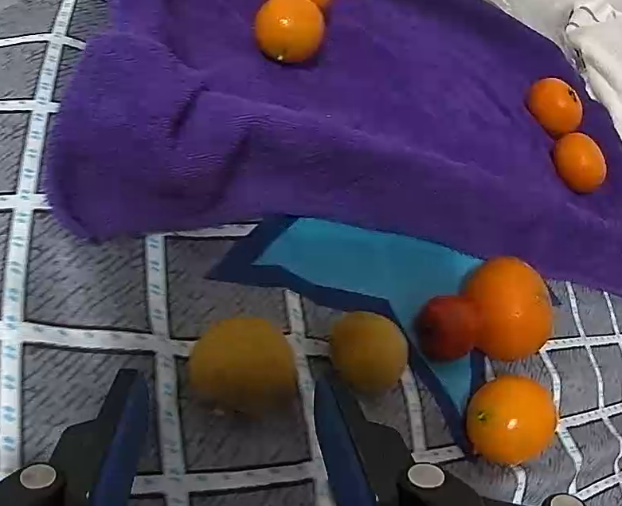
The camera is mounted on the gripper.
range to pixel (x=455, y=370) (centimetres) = 18
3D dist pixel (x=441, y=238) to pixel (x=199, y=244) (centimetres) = 10
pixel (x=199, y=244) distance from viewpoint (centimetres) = 15
